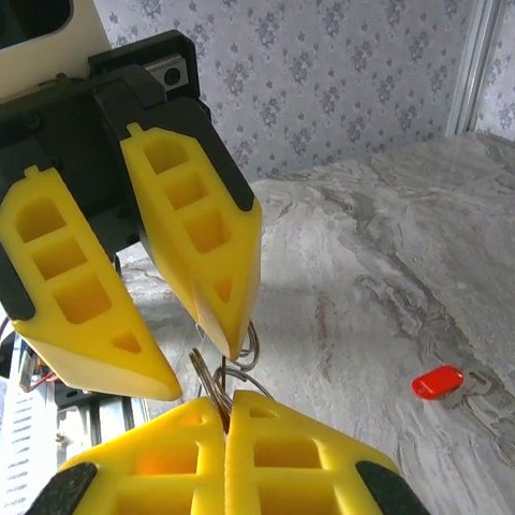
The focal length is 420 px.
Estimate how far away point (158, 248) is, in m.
0.131
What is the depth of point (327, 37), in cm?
68.9
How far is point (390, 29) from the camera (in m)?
0.714
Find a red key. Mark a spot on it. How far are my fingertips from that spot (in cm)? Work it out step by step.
Where the fingertips would meet: at (225, 416), depth ≈ 9.3 cm
Red key: at (439, 381), depth ≈ 36.2 cm
Forward = object depth − fingertip depth = 36.2 − 9.3 = 26.9 cm
Right of the fingertips ≈ 19.0 cm
Down from the fingertips ≈ 7.2 cm
Total distance = √(forward² + right² + down²) = √(26.9² + 19.0² + 7.2²) = 33.7 cm
